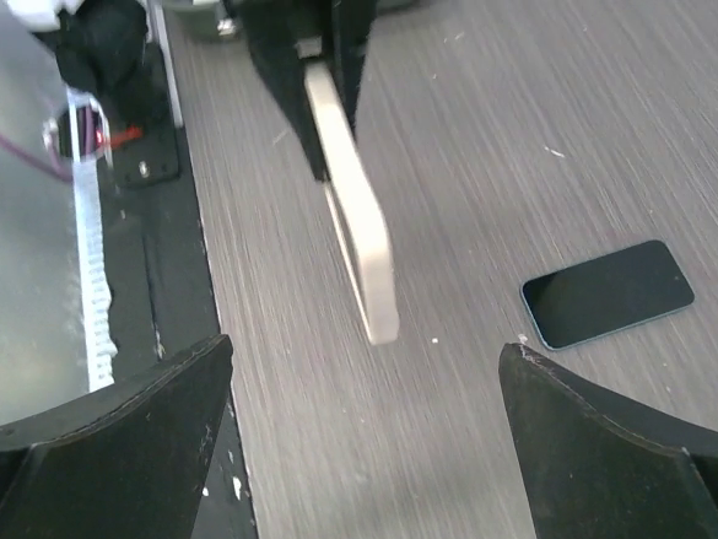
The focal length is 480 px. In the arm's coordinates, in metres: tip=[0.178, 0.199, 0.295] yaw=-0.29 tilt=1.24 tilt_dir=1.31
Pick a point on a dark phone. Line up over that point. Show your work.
Dark phone: pixel (584, 301)
Where the gripper would land: (389, 433)
Offset right in the image ≈ 0.178 m
Offset up in the image ≈ 0.115 m
Image right, in the arm's axes = (cos(yaw), sin(yaw)) = (cos(-0.29), sin(-0.29)) = (0.958, -0.286)
Image up, in the arm's axes = (-sin(yaw), cos(yaw)) = (0.286, 0.958)
Move = offset right × image right + offset up × image up = 0.178 × (0.958, -0.286) + 0.115 × (0.286, 0.958) = (0.203, 0.059) m
New position = tip + move = (0.178, 0.199) + (0.203, 0.059) = (0.381, 0.258) m
Distance to move = √(0.203² + 0.059²) = 0.211 m
Already lined up (within 0.02 m)? 0.211 ≥ 0.02, so no
